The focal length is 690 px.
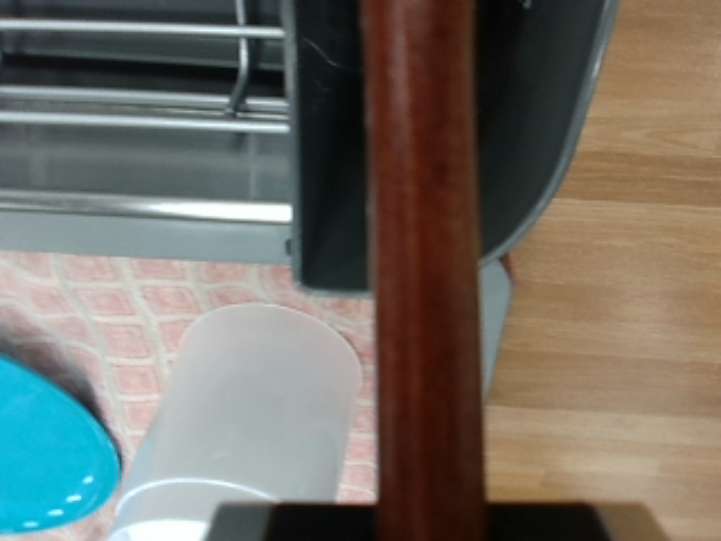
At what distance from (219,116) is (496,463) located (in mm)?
344

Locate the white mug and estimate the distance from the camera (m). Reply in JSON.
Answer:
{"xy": [244, 429], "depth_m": 0.210}

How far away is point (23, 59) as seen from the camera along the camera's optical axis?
9.72 inches

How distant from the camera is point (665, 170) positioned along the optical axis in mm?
314

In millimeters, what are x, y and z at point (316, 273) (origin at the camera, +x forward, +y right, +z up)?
(163, -13, -1)

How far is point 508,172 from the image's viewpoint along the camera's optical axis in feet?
0.521

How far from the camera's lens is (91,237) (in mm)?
199

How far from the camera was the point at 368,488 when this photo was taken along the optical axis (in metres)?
0.323

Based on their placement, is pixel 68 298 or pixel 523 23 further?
pixel 68 298

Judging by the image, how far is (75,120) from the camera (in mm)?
213

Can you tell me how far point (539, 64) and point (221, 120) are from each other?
102mm

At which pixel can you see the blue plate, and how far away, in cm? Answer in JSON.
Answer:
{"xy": [46, 451], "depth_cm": 31.6}

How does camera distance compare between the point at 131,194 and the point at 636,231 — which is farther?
the point at 636,231

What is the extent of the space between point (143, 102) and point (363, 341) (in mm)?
113

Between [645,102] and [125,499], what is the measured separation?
0.250 metres

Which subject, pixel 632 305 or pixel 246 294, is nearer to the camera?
pixel 246 294

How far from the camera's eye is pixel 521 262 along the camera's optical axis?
0.355 metres

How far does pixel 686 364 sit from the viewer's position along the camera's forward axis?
40.0cm

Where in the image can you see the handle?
(424,271)

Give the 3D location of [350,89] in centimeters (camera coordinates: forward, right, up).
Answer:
(19.2, -0.6, 5.0)
